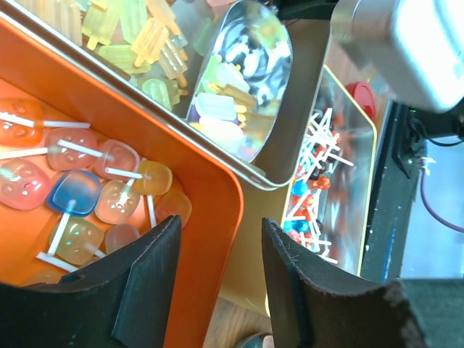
Sideways distance, fingertips to the orange tray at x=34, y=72 in centimetres? No need to be exact. Answer: left 7 centimeters
How far ahead of the fingertips, along the gripper's axis, is the orange tray in centimetres? No need to be exact. Answer: 2 centimeters
